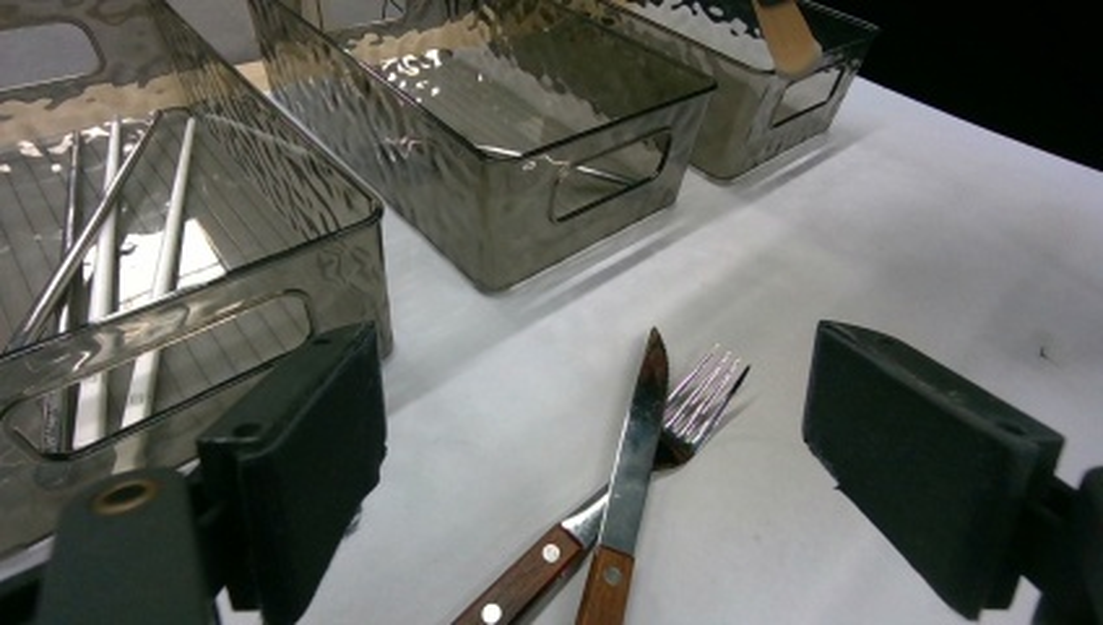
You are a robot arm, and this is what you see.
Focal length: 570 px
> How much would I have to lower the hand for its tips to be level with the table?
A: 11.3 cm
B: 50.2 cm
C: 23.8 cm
A: 11.3 cm
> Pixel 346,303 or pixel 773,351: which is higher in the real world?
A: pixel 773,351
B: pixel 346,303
B: pixel 346,303
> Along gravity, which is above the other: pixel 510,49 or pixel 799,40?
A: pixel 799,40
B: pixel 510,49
A: pixel 799,40
